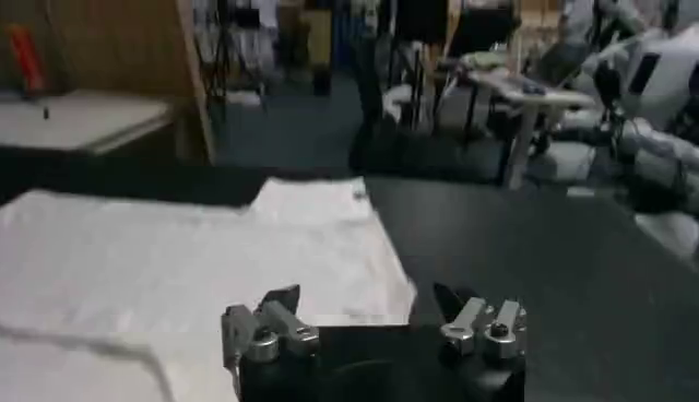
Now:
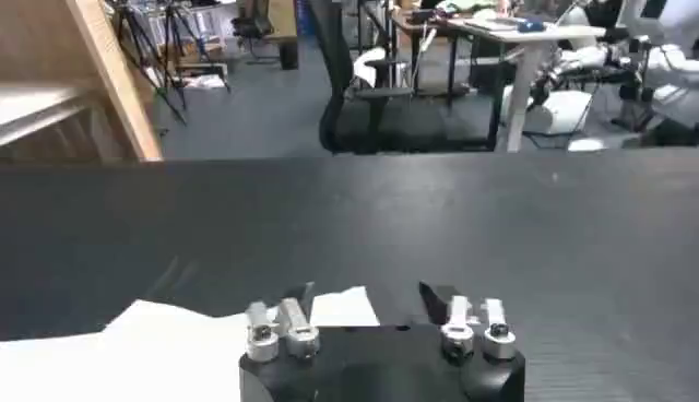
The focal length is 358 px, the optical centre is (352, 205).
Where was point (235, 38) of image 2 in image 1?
[273, 60]
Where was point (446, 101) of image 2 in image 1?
[462, 141]
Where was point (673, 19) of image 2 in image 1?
[652, 95]
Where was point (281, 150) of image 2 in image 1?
[308, 168]
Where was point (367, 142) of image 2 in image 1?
[390, 168]
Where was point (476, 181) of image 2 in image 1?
[458, 201]
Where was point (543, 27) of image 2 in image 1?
[544, 92]
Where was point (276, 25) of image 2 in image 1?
[313, 54]
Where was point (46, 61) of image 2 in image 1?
[143, 78]
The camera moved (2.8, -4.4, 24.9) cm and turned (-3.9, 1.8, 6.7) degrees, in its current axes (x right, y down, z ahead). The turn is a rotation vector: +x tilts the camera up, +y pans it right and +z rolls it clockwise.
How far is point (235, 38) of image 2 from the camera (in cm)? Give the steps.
Match in image 1: (273, 60)
Lens distortion: small
Corrected for the turn = (273, 60) rotated by (3.9, -1.8, -6.7) degrees = (240, 41)
Parallax in x = 240 − 235 = 5 px, too small to triangulate
Depth ≈ 637.2 cm
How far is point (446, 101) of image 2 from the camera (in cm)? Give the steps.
Match in image 1: (462, 141)
Lens distortion: small
Corrected for the turn = (462, 141) rotated by (3.9, -1.8, -6.7) degrees = (442, 104)
Parallax in x = 442 − 446 = -4 px, too small to triangulate
Depth ≈ 341.7 cm
